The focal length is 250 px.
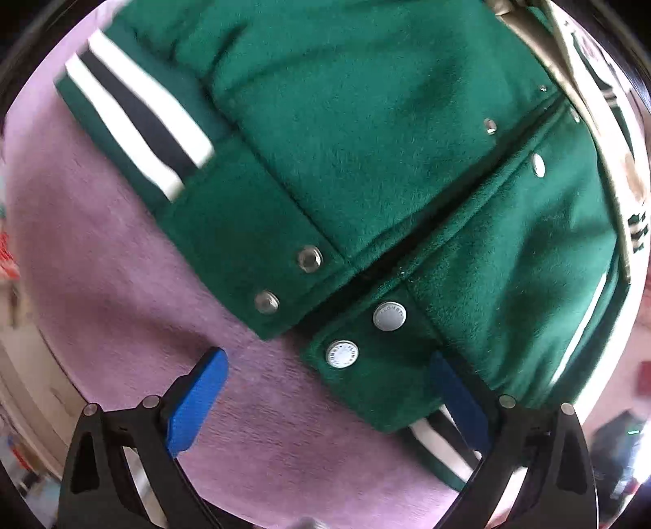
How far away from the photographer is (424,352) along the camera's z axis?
0.097 m

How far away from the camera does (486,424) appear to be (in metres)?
0.054

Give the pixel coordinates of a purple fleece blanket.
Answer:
(102, 265)

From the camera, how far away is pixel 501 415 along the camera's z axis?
0.182 feet

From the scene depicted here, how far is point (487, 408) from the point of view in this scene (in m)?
0.060

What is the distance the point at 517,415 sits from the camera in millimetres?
52

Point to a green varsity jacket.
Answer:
(366, 155)

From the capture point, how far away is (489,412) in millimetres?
57

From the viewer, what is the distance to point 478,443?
0.055 metres

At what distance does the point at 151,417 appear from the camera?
0.054 m
